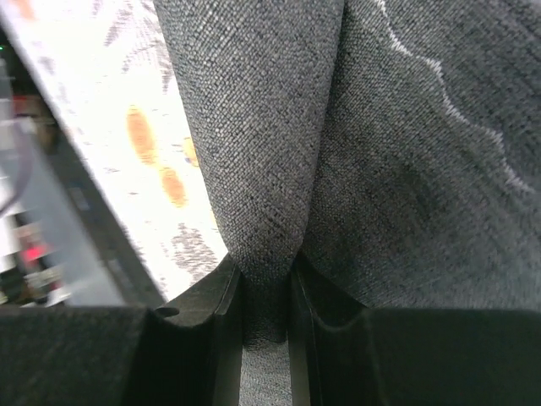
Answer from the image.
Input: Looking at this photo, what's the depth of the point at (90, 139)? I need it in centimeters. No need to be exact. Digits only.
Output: 28
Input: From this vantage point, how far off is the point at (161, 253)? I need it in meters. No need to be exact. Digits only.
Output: 0.26
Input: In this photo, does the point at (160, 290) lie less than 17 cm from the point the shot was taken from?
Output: no
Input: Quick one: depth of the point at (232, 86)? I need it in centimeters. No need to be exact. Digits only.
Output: 8
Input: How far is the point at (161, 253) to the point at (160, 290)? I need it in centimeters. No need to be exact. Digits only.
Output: 5
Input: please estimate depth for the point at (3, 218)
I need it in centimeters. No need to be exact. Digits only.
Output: 76
